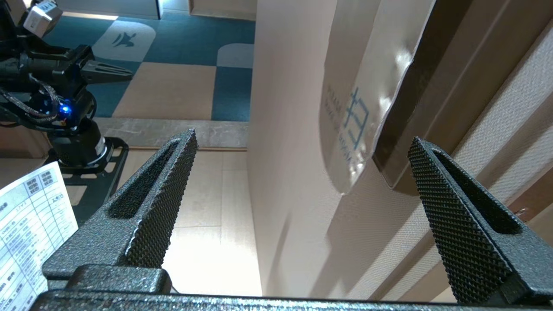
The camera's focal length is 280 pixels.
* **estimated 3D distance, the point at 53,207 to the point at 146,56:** 2.0 meters
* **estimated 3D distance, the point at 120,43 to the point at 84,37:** 0.3 meters
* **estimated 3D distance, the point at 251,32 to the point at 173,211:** 2.7 meters
